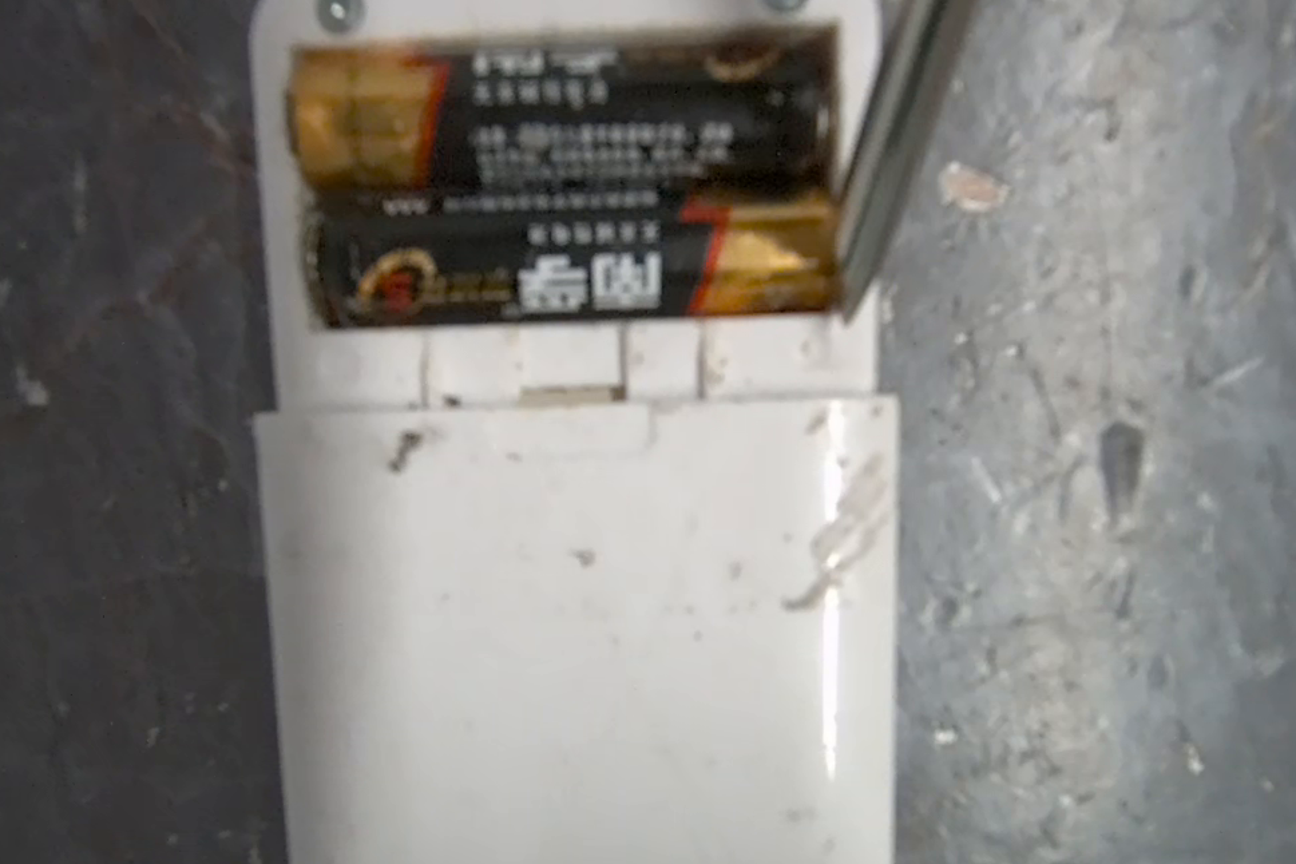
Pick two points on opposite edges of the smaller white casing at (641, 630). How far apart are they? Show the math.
Physical size ≈ 5.4 cm
Opposite edges: (273, 636), (894, 627)
Apparent size = √((894 - 273)² + (636 - 627)²) = 621 px
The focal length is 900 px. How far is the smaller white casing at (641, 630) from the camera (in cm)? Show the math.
Depth = focal length × physical size / apparent size = 900 × 5.4 / 621 = 7.8 cm
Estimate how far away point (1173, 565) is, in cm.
9.1
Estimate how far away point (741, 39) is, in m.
0.075
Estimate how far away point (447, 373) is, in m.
0.077
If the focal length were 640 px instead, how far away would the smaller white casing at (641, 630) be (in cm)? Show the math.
Depth = focal length × physical size / apparent size = 640 × 5.4 / 621 = 5.6 cm
